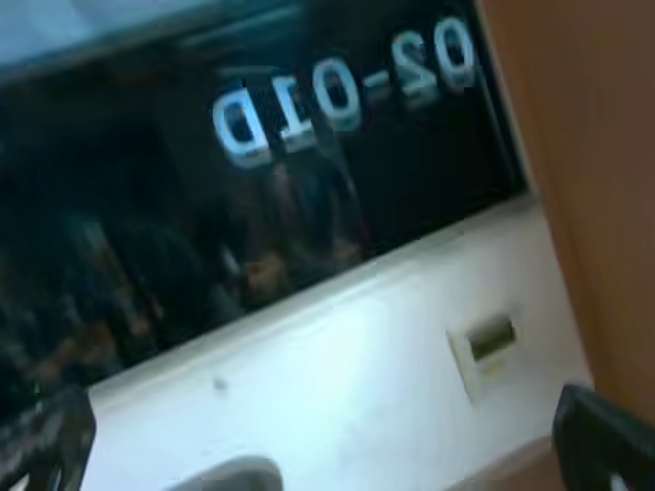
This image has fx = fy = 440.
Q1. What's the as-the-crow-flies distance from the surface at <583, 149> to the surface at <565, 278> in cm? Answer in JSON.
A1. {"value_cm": 22.7}

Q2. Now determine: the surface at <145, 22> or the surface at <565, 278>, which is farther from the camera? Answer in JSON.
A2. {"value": "surface at <565, 278>"}

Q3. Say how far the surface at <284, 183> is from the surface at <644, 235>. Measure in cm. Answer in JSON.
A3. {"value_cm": 48.7}

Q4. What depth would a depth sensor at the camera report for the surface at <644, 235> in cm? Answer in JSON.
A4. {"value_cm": 57.3}

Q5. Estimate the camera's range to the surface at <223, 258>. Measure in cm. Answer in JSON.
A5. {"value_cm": 62.6}

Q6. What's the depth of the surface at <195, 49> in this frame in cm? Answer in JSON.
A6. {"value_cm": 59.2}

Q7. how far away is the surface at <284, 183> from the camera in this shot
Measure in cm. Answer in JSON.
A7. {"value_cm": 63.7}

